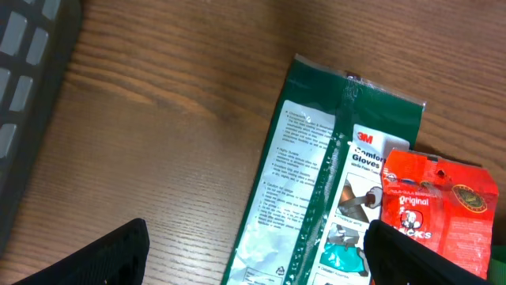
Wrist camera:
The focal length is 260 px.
If a marble started at the red snack packet at (439, 191) and rolled straight toward the left edge of the photo, would it cross the photo's centre line?
=> yes
If the red snack packet at (439, 191) and the green pack at (341, 122) swapped places, which one would move leftward in the picture, the green pack at (341, 122) or the red snack packet at (439, 191)?
=> the red snack packet
Would the green pack at (341, 122) have to move leftward in the picture to reach its centre?
=> yes
Cropping away the lower part of the picture bit by bit, which of the green pack at (341, 122) or the red snack packet at (439, 191) is the last to remain?
=> the green pack
